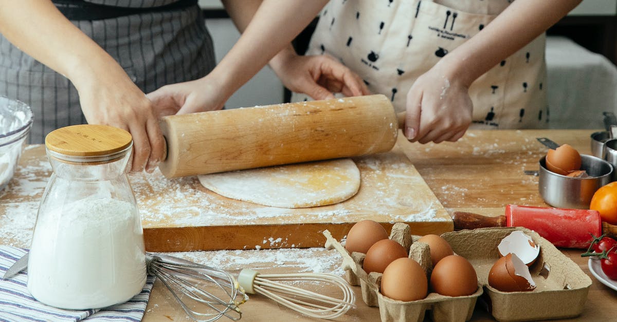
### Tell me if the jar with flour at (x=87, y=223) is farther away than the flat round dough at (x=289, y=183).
no

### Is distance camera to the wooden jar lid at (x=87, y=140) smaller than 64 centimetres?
no

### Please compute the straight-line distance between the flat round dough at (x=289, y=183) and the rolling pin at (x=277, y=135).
~64 millimetres

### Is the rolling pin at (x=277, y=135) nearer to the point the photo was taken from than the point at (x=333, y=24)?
yes

